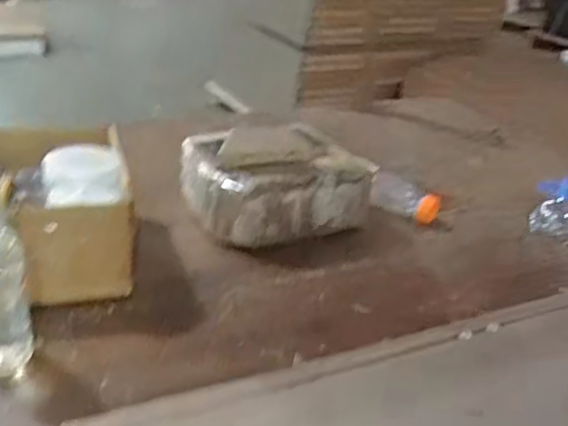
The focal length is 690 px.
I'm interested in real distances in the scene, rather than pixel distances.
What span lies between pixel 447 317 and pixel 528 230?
0.890ft

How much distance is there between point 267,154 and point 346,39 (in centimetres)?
188.4

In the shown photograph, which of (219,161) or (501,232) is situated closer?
(219,161)

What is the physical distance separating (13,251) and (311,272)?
0.372 m

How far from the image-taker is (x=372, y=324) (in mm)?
812

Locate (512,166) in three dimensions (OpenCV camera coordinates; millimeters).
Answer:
(414, -82, 1273)

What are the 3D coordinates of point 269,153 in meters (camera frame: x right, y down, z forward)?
(-0.020, -0.077, 0.908)

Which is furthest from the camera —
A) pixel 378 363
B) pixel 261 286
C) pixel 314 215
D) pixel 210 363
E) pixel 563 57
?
pixel 563 57

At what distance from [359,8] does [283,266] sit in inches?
71.36

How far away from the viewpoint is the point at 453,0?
2736 mm

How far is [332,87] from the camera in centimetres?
294.6

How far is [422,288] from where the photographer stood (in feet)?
2.914

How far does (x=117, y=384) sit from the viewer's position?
0.675 metres

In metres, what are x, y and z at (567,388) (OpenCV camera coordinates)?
(0.222, 0.138, 0.539)

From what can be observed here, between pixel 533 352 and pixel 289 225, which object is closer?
pixel 533 352

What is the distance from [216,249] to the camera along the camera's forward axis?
2.984 ft

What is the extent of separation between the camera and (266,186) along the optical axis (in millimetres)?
896

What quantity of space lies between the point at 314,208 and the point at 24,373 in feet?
1.446

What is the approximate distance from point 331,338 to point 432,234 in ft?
1.008

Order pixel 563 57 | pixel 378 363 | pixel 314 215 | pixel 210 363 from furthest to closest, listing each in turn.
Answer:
pixel 563 57 → pixel 314 215 → pixel 210 363 → pixel 378 363

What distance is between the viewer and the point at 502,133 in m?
1.341

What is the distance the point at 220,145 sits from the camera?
93.4cm

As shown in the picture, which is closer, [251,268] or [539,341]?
[539,341]
